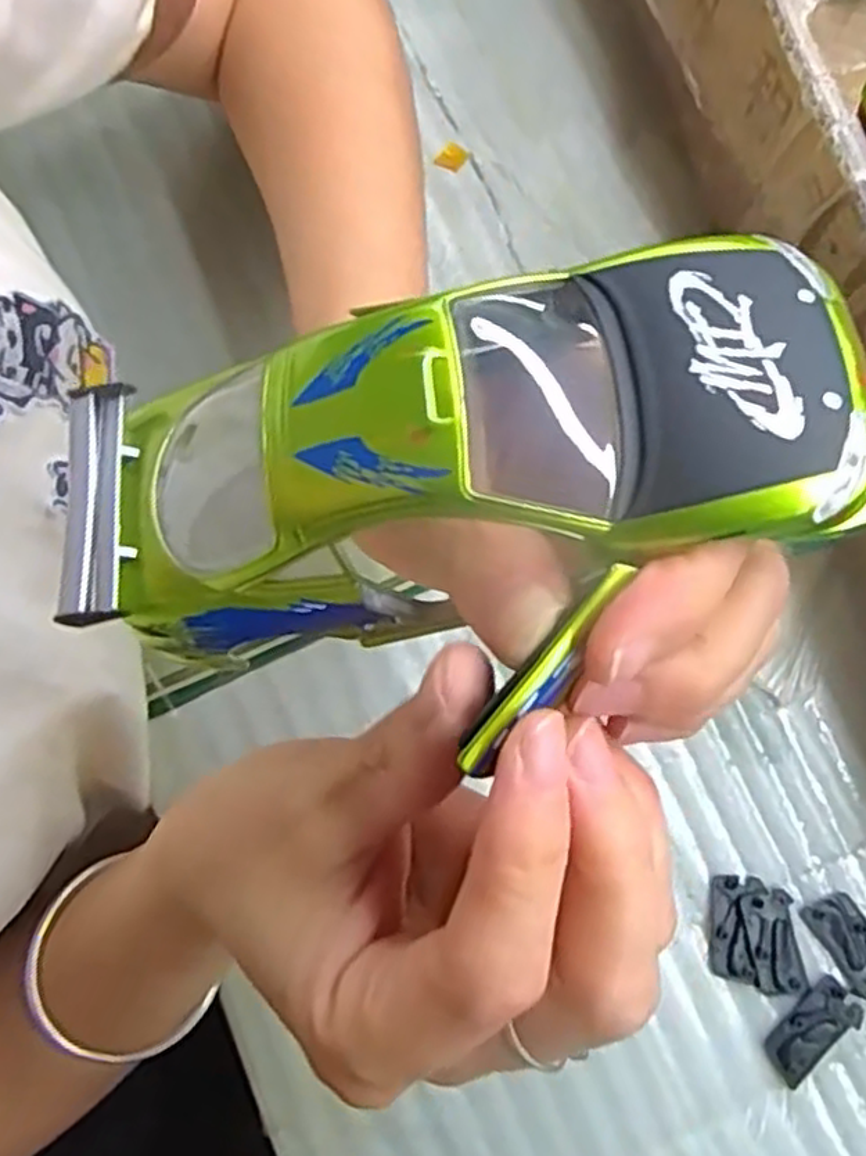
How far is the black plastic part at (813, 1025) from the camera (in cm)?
28.4
